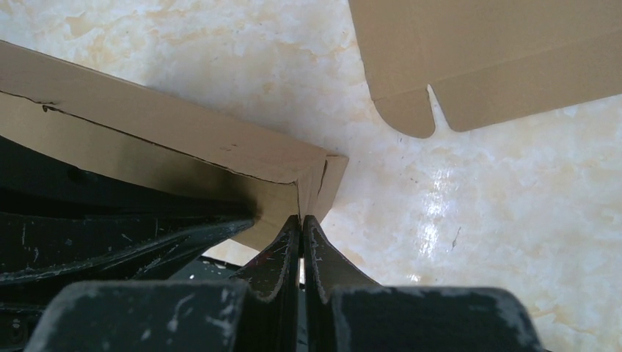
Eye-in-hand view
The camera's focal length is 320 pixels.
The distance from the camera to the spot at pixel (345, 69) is 34.3 cm.
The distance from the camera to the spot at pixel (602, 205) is 30.7 cm.
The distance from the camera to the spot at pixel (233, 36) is 36.2 cm.
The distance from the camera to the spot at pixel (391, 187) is 34.0 cm.
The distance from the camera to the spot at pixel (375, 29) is 33.5 cm.
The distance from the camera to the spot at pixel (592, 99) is 29.3 cm.
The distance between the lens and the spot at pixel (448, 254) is 33.3 cm.
